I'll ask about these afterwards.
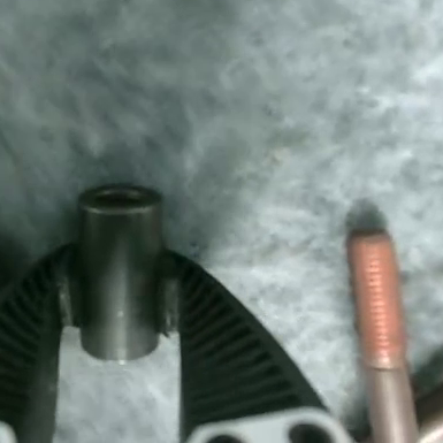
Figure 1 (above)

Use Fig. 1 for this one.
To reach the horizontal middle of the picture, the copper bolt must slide left.
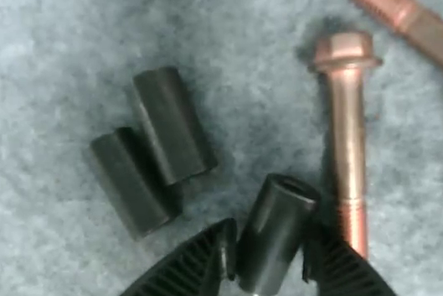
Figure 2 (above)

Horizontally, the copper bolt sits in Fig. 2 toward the right.
